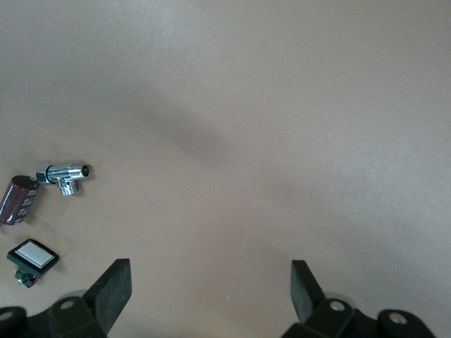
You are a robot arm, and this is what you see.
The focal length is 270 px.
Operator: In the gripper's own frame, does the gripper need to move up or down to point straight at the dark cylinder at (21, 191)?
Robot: up
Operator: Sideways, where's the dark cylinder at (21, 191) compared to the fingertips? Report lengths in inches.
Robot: left 9.6 inches
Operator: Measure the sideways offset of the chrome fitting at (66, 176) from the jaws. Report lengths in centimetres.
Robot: left 18.5 centimetres
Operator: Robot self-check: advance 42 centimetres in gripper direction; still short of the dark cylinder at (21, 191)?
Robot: no
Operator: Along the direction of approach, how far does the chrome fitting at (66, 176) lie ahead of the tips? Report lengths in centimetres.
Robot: 16.8 centimetres
